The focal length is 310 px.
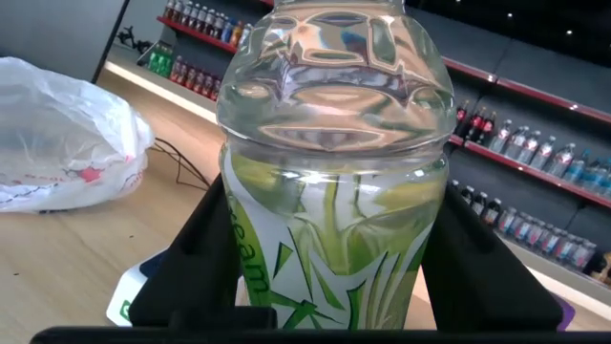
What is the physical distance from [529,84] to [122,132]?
7.459ft

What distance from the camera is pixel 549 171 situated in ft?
5.978

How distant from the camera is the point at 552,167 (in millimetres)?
1810

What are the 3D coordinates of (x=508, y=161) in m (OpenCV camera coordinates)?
(1.208, -0.061, 1.844)

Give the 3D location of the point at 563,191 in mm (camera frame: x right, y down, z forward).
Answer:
(1580, 118, 1893)

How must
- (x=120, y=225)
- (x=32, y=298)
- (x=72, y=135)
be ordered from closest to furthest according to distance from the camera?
(x=32, y=298) < (x=120, y=225) < (x=72, y=135)

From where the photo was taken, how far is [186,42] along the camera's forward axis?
2466 mm

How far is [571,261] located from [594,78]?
3.515ft

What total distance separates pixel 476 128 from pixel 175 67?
2.135 meters

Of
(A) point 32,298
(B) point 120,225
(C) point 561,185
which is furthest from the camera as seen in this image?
(C) point 561,185

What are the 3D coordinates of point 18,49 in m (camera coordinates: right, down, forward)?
(-0.676, -0.291, 0.731)

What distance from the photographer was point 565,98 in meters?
1.876

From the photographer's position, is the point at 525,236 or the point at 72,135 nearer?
the point at 72,135

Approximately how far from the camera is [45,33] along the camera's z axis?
0.727 m

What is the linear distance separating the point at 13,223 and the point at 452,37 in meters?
2.377

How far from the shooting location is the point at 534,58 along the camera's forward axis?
192.5cm

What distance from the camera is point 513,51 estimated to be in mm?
1963

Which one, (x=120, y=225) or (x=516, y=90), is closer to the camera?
(x=120, y=225)

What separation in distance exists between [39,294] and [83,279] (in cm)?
4.1

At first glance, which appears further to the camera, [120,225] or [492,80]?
[492,80]

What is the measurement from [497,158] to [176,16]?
8.067ft

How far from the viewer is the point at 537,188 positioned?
1.939 metres

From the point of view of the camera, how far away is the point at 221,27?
2300 mm
